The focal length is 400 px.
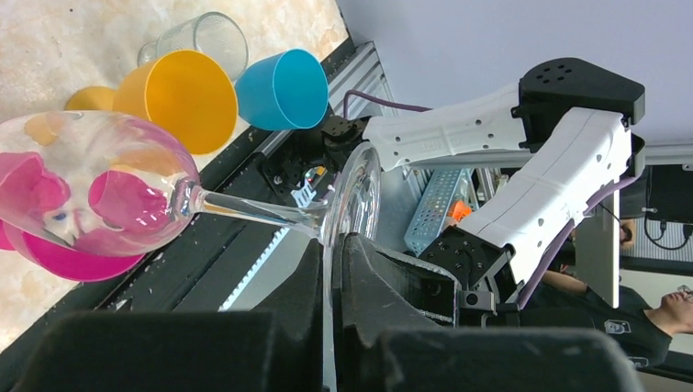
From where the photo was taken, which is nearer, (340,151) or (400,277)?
(400,277)

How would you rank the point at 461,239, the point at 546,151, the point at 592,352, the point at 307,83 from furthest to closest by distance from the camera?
the point at 307,83 > the point at 546,151 > the point at 461,239 > the point at 592,352

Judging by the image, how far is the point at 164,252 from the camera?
1.519ft

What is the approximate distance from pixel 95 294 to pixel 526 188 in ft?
1.44

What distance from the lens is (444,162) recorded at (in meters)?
0.92

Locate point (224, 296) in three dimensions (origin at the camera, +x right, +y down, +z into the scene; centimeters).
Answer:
(-16.4, 13.4, 52.7)

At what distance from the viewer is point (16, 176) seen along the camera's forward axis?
16.4 centimetres

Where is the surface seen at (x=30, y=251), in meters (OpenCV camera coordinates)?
(-0.183, 0.032, 0.222)

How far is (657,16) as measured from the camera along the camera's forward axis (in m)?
0.58

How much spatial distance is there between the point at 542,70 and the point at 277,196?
0.39 metres

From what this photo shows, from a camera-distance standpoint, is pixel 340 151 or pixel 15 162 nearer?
pixel 15 162

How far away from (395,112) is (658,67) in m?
0.47

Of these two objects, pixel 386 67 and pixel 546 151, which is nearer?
pixel 546 151

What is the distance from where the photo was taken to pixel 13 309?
347mm

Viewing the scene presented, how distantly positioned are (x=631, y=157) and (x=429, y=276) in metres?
0.30

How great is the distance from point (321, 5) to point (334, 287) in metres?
0.69

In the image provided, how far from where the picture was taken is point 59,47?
370 millimetres

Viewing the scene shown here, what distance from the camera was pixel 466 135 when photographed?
0.48m

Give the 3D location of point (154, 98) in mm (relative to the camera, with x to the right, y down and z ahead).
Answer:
(-163, -82, 330)

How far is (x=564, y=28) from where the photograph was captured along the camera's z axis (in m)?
0.65

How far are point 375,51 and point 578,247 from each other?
75.3 centimetres

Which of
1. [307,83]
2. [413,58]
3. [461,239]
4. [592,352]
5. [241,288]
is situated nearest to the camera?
[592,352]

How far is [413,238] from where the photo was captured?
3.061 feet
